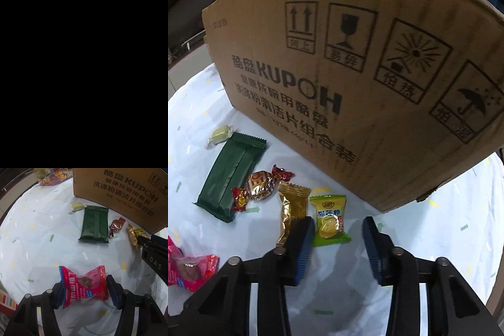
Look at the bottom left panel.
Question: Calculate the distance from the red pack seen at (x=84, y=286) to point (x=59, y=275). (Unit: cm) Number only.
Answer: 4.8

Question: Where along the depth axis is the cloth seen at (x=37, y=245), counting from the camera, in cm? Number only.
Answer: 13.3

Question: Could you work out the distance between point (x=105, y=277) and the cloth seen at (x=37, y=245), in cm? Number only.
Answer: 13.2

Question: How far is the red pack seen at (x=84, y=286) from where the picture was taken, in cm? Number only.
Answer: 9.2

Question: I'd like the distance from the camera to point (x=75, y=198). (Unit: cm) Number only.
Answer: 16.8

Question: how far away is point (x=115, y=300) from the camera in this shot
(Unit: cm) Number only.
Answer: 6.7

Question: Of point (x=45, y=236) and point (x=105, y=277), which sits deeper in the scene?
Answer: point (x=45, y=236)

